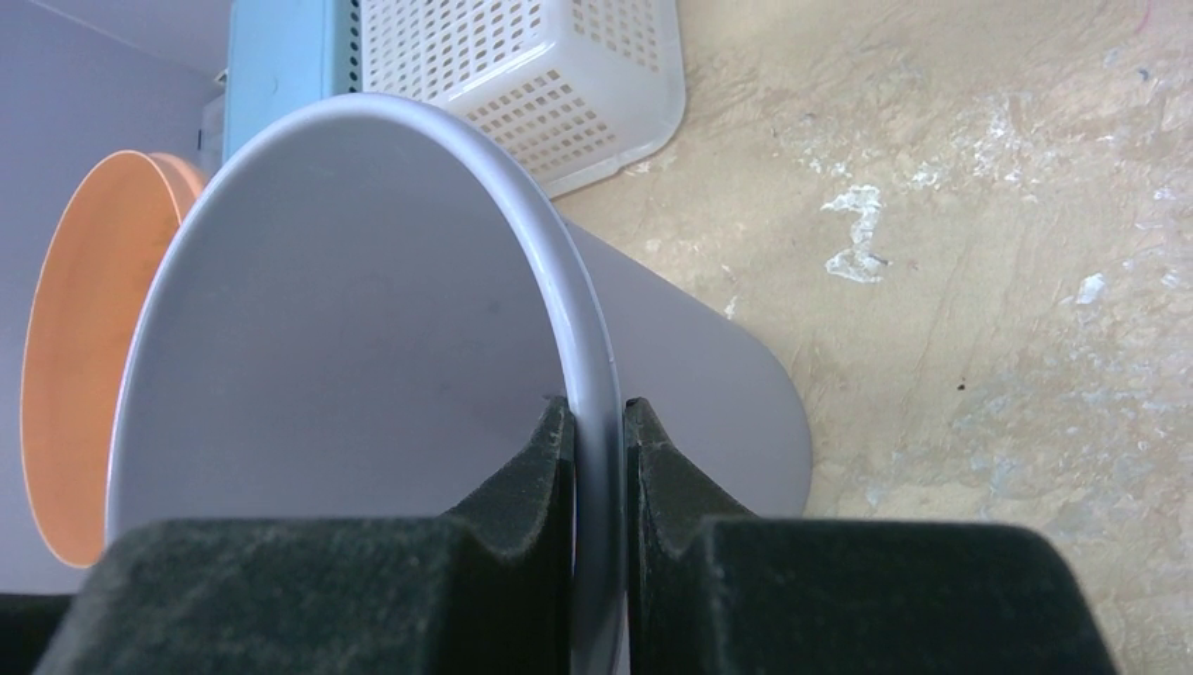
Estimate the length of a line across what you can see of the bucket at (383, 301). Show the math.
Physical size ≈ 32.1 cm
Opposite edges: (151, 290), (810, 475)
Size in pixels = sqrt((810 - 151)^2 + (475 - 290)^2) = 684 px
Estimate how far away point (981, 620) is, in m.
0.031
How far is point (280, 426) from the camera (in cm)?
25.5
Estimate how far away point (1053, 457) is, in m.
0.299
